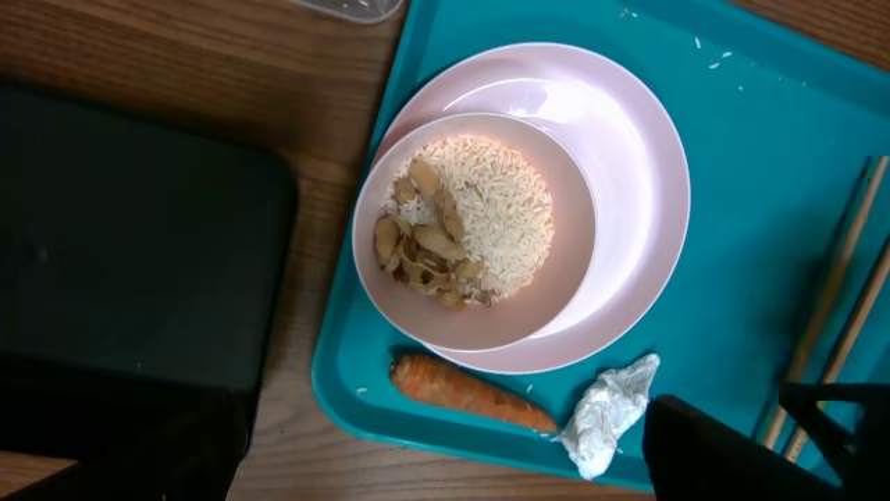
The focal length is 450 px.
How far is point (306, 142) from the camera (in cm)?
24.7
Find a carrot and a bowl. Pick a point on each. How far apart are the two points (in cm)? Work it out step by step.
Carrot: at (427, 380), depth ≈ 26.3 cm
Bowl: at (477, 329), depth ≈ 24.8 cm
Gap across the image ≈ 4.3 cm
Depth gap = 26.3 - 24.8 = 1.5 cm
Distance = sqrt(gap across the image^2 + depth gap^2) = sqrt(4.3^2 + 1.5^2) = 4.6 cm
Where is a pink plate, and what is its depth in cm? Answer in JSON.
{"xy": [551, 84], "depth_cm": 24.6}
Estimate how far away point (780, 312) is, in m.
0.312
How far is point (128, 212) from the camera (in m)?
0.239
